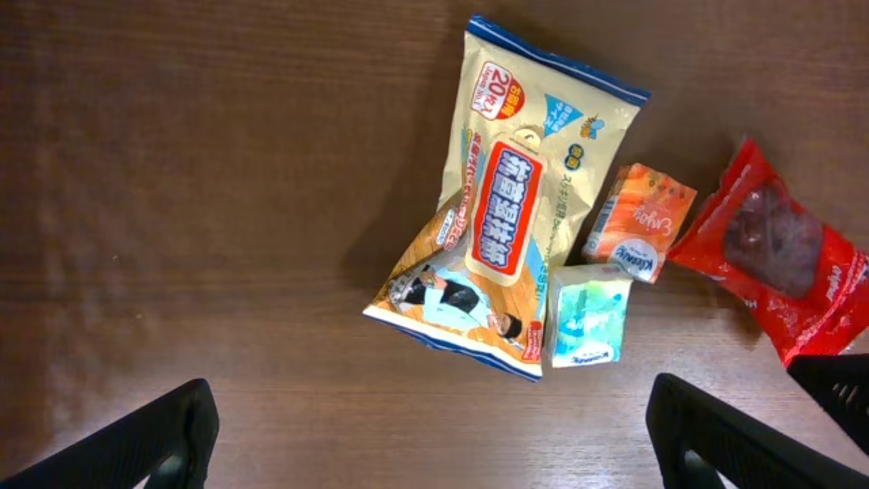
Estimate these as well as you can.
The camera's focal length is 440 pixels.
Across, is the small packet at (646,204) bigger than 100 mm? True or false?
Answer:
False
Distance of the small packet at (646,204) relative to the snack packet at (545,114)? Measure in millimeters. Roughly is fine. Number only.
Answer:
98
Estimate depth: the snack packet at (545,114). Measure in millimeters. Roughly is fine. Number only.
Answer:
302
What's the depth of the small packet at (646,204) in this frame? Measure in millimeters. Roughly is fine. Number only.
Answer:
315
